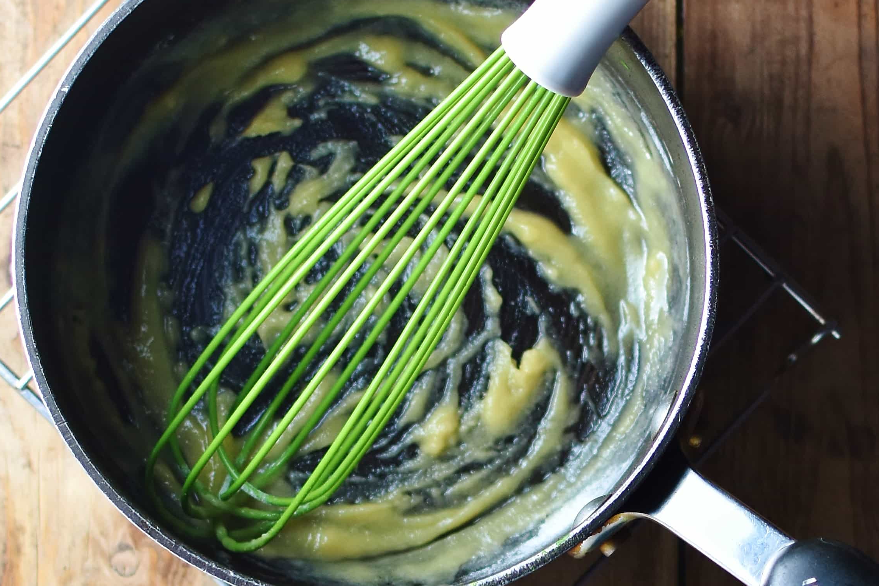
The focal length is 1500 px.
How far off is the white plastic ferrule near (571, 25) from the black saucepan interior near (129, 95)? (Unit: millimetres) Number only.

144

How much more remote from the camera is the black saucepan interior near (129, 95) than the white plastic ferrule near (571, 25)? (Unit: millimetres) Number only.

89

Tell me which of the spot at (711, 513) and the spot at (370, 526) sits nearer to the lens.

spot at (711, 513)

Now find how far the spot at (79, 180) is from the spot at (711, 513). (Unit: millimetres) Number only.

194

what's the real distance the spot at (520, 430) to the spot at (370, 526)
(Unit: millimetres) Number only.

50

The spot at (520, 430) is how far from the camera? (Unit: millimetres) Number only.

427

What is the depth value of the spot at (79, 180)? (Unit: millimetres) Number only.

423

